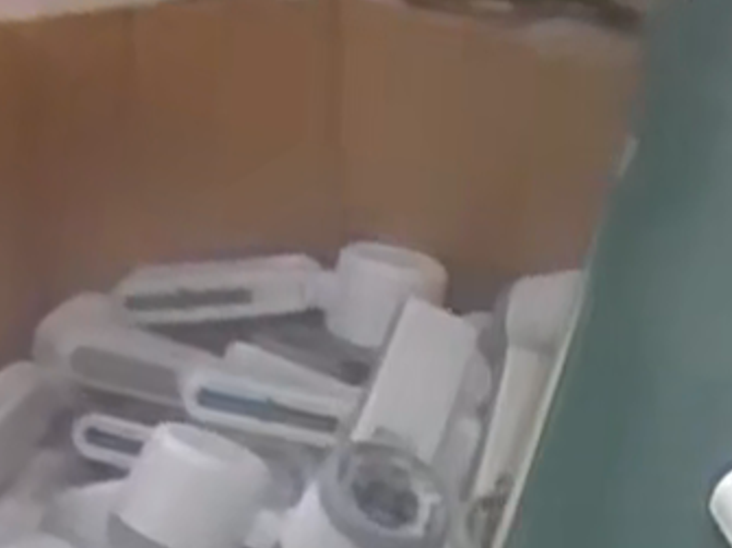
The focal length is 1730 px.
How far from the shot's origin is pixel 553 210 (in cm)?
89.7

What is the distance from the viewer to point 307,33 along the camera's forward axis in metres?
0.839

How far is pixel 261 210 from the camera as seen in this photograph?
3.055 feet

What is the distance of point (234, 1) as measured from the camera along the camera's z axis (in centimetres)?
83.5

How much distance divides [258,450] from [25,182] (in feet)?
0.682

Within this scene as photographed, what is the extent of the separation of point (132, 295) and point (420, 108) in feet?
0.685

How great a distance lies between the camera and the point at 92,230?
94.8cm

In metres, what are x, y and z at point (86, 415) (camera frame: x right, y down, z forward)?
(-0.139, 0.072, 0.891)

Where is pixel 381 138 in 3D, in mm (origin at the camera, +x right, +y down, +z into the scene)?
(8, -69, 887)

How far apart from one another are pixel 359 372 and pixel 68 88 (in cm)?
20.0

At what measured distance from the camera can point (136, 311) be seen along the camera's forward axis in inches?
38.32

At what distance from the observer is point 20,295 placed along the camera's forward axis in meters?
0.968

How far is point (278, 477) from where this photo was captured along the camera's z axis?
82.0cm

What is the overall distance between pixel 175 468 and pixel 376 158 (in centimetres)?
21.3

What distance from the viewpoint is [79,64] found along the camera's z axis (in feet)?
2.848

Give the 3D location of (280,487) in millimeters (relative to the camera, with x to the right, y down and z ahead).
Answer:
(-39, 100, 818)
